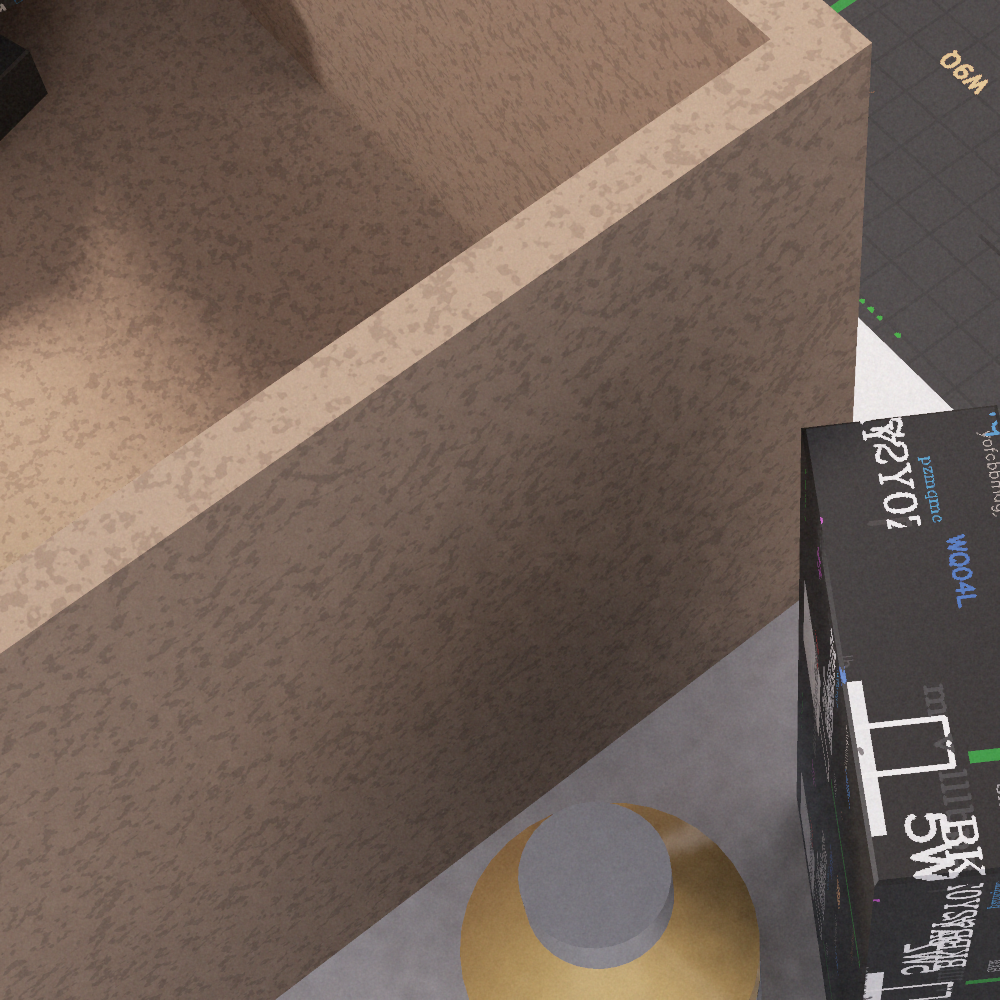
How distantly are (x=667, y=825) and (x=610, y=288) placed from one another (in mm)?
120

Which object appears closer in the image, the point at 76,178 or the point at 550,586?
the point at 550,586

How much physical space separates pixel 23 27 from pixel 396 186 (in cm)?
14.4

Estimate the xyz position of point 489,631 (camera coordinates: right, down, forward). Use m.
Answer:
(-0.002, 0.029, 0.526)

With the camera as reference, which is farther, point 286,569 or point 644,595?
point 644,595

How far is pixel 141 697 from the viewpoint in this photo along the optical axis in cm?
44.8

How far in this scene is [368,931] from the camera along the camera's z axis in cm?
60.6

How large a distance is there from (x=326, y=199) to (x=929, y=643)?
34.4cm

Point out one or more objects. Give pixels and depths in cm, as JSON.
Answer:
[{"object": "bottle", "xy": [611, 913], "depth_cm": 45.4}]

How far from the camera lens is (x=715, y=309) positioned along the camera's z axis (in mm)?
486

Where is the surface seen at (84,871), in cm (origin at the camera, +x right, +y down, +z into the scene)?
(-8.6, 7.6, 48.3)

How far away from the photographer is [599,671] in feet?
1.914

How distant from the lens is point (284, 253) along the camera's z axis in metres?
0.708

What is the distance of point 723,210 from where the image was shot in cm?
45.9

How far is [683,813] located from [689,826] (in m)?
0.108

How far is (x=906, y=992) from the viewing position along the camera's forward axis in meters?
0.456

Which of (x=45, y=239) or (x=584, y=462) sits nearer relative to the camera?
(x=584, y=462)

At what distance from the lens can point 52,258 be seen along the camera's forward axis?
71.6 centimetres
